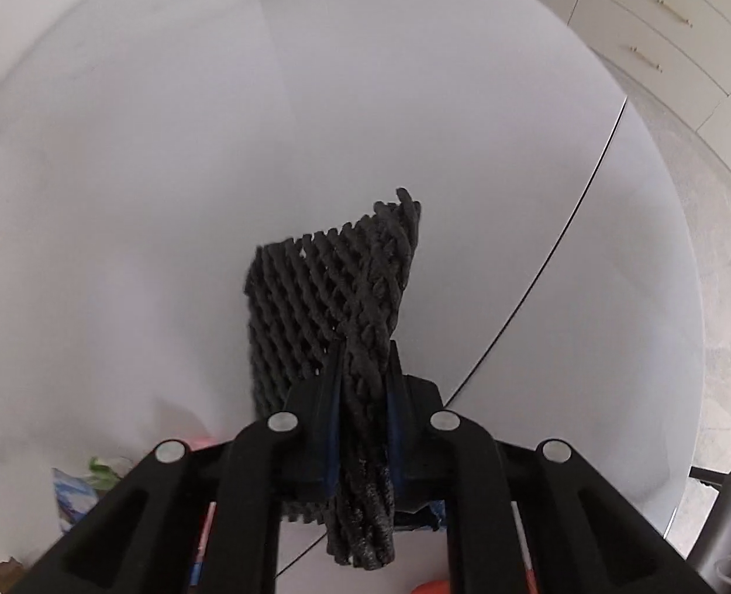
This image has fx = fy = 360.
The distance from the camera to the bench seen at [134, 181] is 7 inches.
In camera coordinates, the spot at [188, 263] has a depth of 7 inches.
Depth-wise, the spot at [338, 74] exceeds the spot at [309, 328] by 3 inches.
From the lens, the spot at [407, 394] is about 4 inches away.
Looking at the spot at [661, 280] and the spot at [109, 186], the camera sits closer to the spot at [661, 280].
